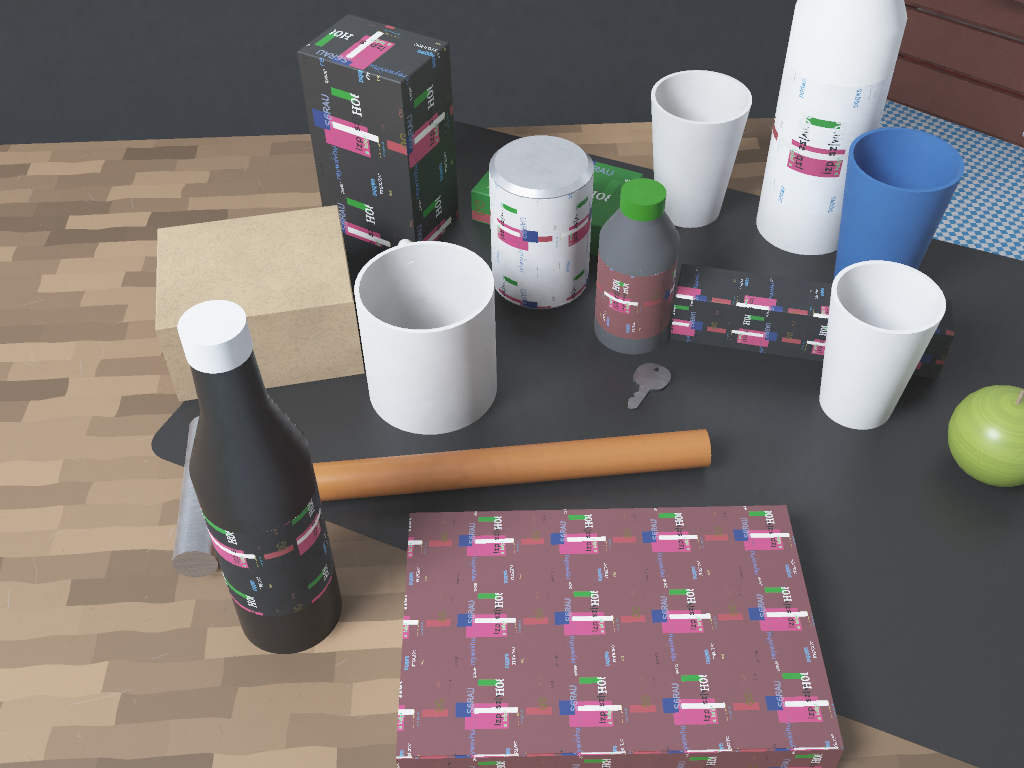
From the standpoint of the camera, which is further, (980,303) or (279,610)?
(980,303)

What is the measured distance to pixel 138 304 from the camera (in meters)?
0.852

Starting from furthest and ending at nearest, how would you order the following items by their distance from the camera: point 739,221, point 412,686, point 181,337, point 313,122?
point 739,221, point 313,122, point 412,686, point 181,337

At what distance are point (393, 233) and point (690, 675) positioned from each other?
0.433m

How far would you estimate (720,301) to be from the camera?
0.783 meters

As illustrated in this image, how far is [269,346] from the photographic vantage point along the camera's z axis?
0.760 m

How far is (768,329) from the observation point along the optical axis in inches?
31.08

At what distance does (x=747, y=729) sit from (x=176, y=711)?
12.18 inches

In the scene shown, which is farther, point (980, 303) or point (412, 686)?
point (980, 303)

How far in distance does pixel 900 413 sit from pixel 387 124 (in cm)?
41.2

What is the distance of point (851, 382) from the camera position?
72.3cm

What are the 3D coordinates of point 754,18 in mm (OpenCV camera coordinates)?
(246, -371, 1135)

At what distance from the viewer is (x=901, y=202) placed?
75.8 cm

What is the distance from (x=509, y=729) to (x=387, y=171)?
0.433 meters

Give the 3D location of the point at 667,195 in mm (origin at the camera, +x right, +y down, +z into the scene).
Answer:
(124, -151, 893)

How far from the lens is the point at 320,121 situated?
83.6 cm

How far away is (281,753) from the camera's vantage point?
59.9cm
